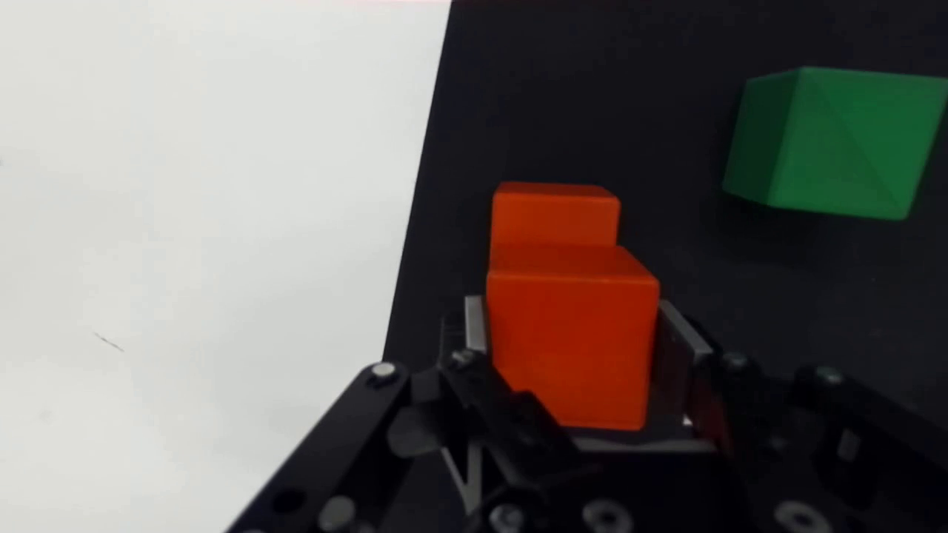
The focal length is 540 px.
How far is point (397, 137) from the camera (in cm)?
27.1
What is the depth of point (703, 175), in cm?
25.7
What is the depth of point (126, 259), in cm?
30.8
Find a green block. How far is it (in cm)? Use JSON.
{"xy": [852, 141], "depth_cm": 19.2}
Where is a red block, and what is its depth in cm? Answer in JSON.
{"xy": [569, 356], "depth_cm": 16.8}
